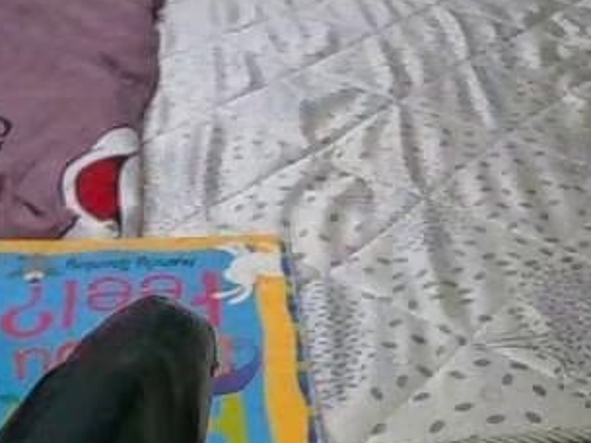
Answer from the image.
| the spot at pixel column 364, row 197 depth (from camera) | 516 millimeters |
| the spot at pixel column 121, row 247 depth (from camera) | 452 millimeters |
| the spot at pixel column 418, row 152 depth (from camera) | 558 millimeters |
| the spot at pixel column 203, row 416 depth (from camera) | 99 millimeters |
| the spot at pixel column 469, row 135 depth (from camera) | 574 millimeters |
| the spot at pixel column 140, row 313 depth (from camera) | 92 millimeters |
